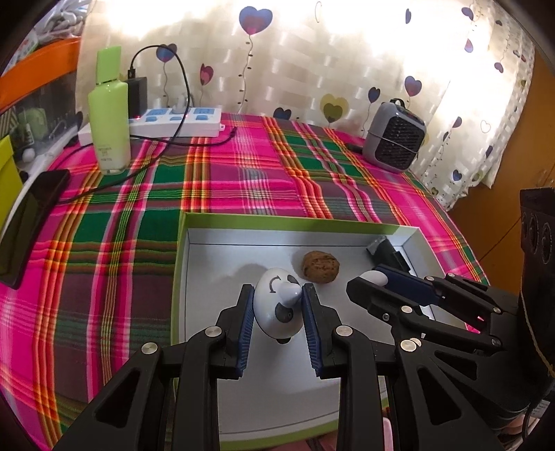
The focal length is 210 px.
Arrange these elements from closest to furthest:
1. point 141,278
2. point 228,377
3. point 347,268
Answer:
point 228,377
point 141,278
point 347,268

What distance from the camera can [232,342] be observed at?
0.237 ft

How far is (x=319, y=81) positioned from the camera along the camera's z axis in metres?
0.383

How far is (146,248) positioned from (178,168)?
0.379 feet

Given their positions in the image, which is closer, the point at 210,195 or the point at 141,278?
the point at 141,278

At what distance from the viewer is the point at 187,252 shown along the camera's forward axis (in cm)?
14.9

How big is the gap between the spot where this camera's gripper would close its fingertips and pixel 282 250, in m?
0.055

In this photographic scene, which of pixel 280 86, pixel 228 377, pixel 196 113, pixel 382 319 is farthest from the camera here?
pixel 280 86

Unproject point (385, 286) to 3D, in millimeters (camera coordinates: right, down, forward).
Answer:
(80, 37, 141)

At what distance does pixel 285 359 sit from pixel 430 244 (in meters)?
0.265

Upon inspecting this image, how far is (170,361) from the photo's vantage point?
6.2 cm

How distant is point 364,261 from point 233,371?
0.169 meters

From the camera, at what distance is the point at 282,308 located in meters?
0.108

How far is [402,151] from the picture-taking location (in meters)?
0.332

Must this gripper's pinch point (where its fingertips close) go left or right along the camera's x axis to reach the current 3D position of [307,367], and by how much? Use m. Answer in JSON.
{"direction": "right", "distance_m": 0.021}

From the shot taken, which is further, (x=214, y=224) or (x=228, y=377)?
(x=214, y=224)

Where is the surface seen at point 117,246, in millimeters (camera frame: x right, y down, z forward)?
(-134, 8, 143)

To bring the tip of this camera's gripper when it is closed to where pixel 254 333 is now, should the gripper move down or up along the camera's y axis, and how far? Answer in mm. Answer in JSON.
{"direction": "down", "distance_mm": 31}

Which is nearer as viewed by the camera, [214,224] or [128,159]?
[214,224]

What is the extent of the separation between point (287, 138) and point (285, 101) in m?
0.138

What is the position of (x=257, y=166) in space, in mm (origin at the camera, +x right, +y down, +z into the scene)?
(-25, -88, 261)

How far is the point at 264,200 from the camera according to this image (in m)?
0.220

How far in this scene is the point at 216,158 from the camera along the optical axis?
24.9 cm

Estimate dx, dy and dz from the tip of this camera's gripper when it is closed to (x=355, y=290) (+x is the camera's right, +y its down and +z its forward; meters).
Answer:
(0.053, 0.002, 0.003)

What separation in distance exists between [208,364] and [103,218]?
18.0 cm

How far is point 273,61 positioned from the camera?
321 mm

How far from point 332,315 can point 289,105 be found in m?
0.454
